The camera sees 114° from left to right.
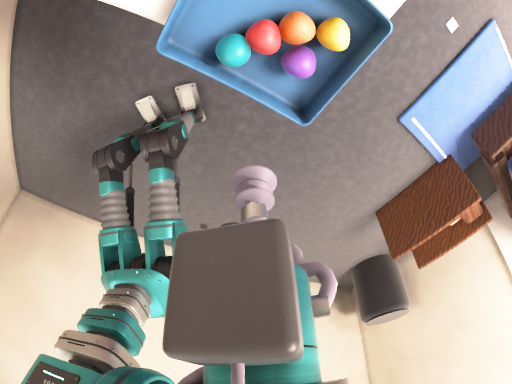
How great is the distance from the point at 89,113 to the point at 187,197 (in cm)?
75.4

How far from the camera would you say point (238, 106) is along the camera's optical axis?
3.613 ft

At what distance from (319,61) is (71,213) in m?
1.985

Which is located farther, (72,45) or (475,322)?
(475,322)

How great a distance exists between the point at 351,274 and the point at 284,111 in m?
2.610

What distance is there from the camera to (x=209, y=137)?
1.217 metres

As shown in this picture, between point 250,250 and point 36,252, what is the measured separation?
1.930 m

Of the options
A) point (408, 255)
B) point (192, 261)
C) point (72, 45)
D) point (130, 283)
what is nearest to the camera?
point (192, 261)

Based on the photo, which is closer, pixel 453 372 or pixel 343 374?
pixel 453 372

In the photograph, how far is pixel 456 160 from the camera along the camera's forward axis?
132.2 centimetres

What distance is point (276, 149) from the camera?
128.7 centimetres

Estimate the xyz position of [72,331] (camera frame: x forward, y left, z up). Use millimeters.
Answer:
(393, 389, -295)

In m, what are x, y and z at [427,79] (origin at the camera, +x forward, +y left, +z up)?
(0.975, -0.831, 0.545)

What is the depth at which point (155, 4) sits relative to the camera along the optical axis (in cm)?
19.5

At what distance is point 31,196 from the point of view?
1.423 meters

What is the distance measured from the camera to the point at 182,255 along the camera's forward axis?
0.065 metres

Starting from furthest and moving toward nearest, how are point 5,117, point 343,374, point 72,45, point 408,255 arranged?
1. point 408,255
2. point 343,374
3. point 5,117
4. point 72,45

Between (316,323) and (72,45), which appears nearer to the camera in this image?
(72,45)

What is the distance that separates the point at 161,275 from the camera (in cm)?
58.6

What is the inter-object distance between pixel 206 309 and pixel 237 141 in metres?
1.223

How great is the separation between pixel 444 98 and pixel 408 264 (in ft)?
6.185

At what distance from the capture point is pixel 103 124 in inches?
43.60

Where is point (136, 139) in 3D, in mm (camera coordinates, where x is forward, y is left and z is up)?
(846, 429, 189)
